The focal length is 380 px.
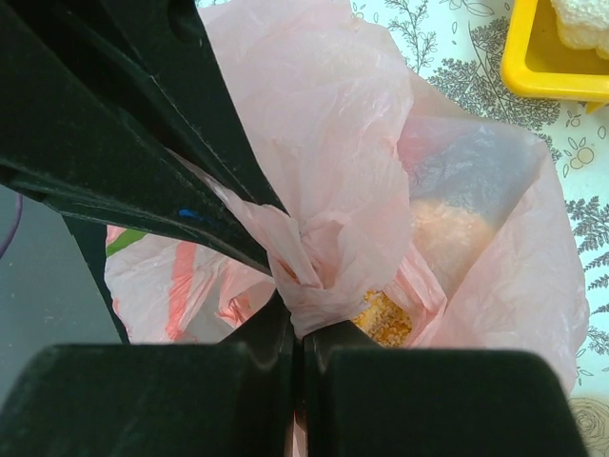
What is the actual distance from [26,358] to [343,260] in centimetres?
52.4

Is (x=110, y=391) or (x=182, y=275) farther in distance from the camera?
(x=182, y=275)

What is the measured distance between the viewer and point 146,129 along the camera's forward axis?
0.08 meters

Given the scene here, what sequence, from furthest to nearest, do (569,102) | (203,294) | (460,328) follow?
(569,102)
(460,328)
(203,294)

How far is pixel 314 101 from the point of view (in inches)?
6.05

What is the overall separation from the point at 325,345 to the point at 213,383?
48 mm

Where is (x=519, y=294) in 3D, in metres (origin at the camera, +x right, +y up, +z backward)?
(0.104, -0.030, -0.180)

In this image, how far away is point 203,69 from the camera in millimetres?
77

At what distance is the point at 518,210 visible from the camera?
0.678 ft

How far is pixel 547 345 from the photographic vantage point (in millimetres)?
169

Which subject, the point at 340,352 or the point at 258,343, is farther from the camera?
the point at 258,343

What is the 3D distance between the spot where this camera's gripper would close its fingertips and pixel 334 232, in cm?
4.1

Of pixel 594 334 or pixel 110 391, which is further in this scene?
pixel 594 334

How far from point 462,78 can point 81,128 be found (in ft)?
0.96

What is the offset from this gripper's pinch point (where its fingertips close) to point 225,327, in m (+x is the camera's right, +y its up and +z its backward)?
(-0.031, -0.019, -0.002)

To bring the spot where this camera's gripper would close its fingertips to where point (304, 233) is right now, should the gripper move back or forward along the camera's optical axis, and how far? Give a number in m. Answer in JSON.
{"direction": "back", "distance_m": 0.035}

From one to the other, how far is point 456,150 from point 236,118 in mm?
188

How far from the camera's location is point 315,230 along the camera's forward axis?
4.50 inches

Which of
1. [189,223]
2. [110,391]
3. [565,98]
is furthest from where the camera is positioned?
[565,98]

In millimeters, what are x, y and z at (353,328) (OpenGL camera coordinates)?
(12, -23, -89)

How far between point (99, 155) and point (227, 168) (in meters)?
0.03

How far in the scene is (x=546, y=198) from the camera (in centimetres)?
20.8

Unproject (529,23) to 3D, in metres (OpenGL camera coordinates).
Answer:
(0.131, 0.122, -0.216)

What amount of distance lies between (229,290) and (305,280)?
47mm

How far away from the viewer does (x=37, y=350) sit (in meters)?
0.45

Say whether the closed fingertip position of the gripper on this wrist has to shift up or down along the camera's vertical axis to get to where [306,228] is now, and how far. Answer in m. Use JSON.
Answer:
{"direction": "up", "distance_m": 0.021}

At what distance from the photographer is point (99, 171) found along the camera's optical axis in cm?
6.8
